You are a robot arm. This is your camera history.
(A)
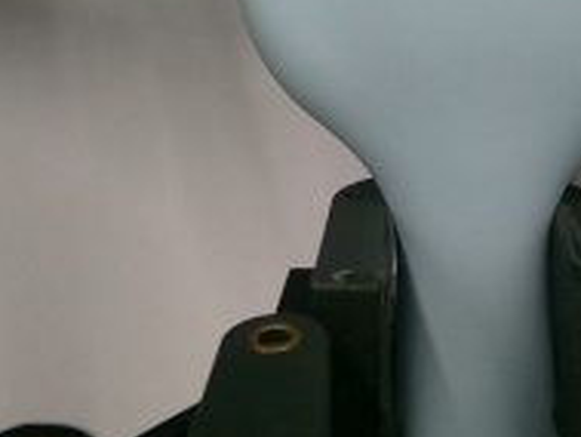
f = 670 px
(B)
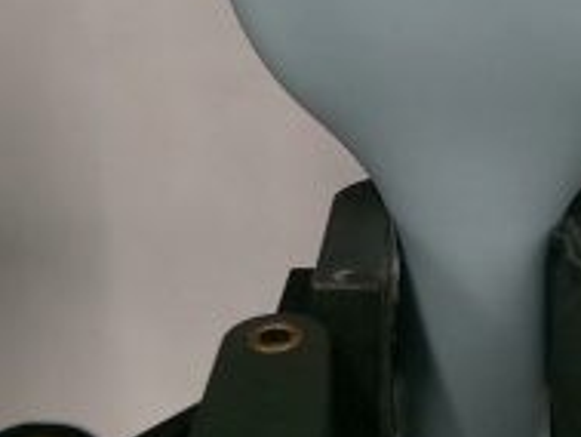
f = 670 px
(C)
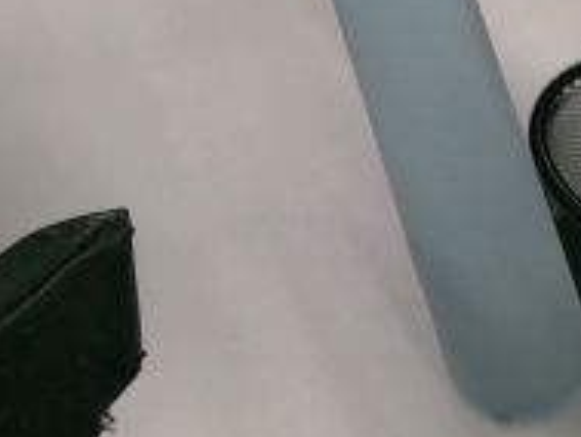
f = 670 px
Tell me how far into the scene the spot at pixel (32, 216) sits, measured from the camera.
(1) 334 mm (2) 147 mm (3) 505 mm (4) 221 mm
1

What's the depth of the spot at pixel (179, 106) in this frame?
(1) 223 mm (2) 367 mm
2

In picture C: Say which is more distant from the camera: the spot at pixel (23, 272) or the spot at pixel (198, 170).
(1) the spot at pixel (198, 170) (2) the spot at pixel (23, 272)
1

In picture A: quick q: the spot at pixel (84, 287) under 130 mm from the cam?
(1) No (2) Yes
1

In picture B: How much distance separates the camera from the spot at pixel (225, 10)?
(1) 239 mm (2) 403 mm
2

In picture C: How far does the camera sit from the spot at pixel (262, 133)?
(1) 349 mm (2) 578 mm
1

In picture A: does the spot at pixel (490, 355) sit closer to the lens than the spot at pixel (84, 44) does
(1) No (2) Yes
2

